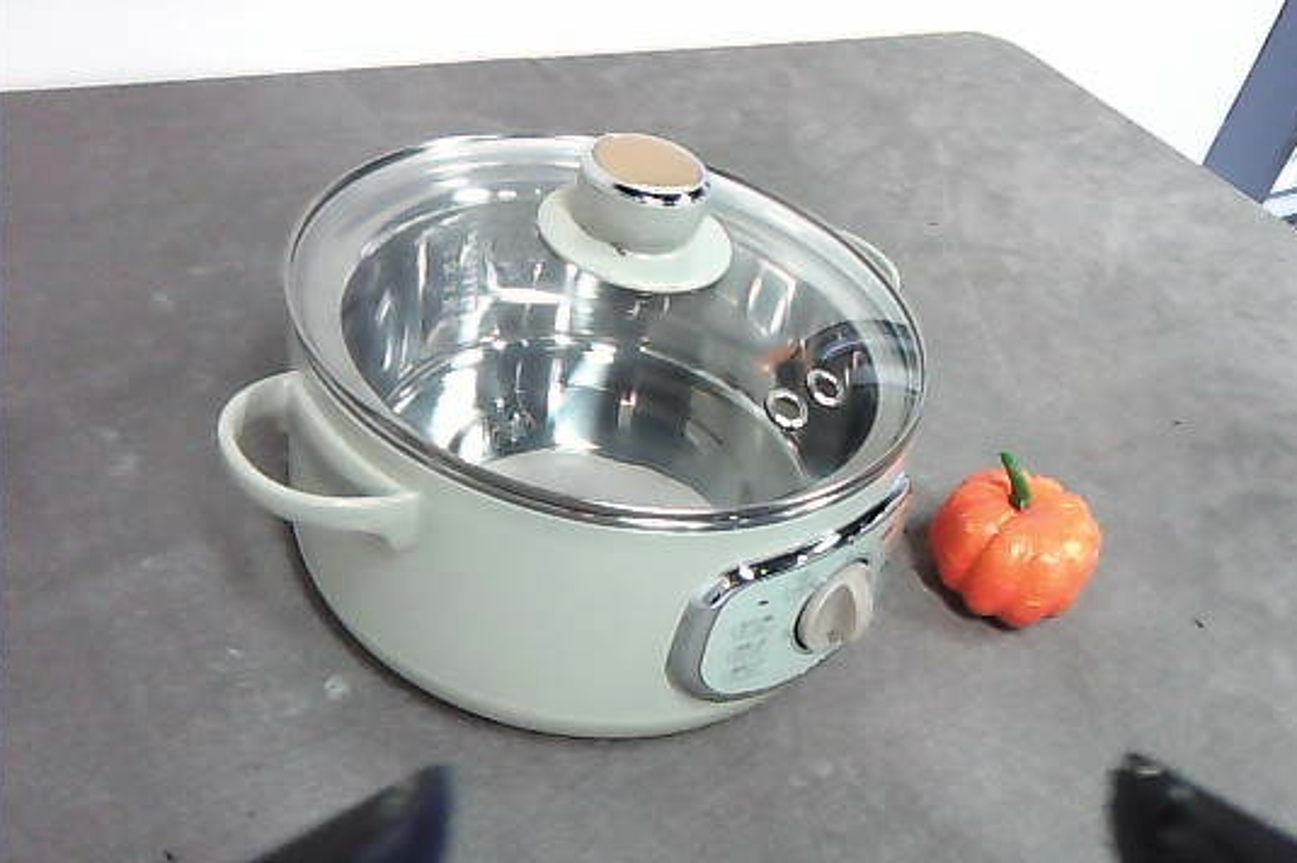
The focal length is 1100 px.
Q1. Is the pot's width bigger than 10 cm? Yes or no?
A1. yes

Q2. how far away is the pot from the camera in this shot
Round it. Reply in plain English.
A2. In camera coordinates, the pot has a depth of 36 cm.

